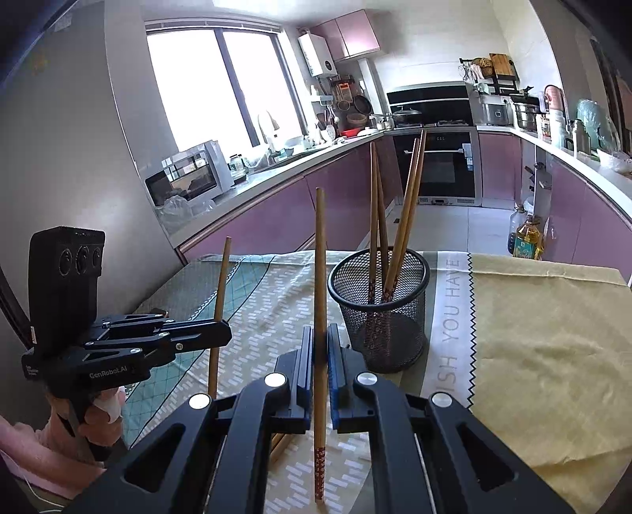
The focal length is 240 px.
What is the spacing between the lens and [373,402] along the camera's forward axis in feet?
0.229

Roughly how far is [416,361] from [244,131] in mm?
1917

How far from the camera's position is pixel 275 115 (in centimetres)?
183.2

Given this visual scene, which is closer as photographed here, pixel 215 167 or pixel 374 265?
pixel 374 265

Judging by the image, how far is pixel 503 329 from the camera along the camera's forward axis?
206mm

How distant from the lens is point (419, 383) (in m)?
0.201

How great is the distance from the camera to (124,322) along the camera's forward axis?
15.8 centimetres

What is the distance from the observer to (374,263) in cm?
22.7

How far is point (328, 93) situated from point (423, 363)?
8.950 feet

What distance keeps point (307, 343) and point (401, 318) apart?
0.106 m

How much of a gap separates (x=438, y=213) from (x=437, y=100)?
4.016 feet

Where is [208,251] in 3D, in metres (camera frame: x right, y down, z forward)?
(-0.370, -0.076, 0.766)

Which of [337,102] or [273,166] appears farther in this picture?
[337,102]

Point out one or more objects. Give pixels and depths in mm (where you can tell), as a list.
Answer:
- black mesh cup (402, 336)
- oven (439, 166): 1907 mm
- yellow cloth (544, 336)

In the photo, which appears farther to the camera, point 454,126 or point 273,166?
point 454,126

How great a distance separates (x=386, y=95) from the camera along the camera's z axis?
206.3cm

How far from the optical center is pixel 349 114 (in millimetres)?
2300

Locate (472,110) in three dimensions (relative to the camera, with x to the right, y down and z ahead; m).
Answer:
(1.565, -1.644, 1.649)
